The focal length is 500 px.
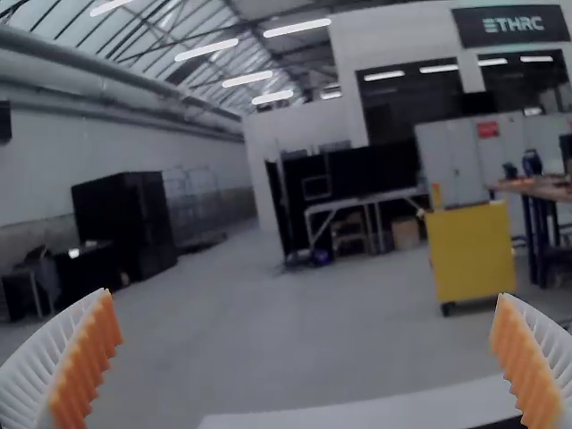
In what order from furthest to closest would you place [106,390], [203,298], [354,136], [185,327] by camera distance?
[354,136] > [203,298] > [185,327] > [106,390]

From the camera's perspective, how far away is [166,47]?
26.080ft

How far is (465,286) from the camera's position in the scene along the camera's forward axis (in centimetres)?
372.8

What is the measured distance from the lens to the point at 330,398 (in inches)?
108.12

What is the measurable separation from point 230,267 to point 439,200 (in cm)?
444.0

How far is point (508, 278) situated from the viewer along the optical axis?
11.887ft

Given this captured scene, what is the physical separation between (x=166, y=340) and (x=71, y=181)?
12.348 ft

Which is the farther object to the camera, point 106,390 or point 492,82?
point 492,82

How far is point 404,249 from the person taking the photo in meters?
6.555

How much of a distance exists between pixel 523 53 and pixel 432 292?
4.123m

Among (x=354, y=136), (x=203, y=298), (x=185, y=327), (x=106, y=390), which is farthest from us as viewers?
(x=354, y=136)

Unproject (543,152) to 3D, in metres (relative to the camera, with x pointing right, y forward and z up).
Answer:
(3.188, 5.922, 0.962)

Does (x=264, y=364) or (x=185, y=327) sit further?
(x=185, y=327)

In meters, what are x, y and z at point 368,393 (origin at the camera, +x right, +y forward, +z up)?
(0.351, 2.709, -0.991)

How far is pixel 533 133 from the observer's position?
5.963 meters

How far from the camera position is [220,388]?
123.59 inches

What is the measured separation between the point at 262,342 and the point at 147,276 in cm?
394.5

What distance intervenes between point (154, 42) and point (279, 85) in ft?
9.311

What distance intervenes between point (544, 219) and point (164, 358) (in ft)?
11.783

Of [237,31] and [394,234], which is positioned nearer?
[394,234]

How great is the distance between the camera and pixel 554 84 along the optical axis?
6116 millimetres

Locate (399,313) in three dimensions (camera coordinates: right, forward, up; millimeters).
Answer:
(776, 4077, -761)

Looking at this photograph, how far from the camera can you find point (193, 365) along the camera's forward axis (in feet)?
11.919
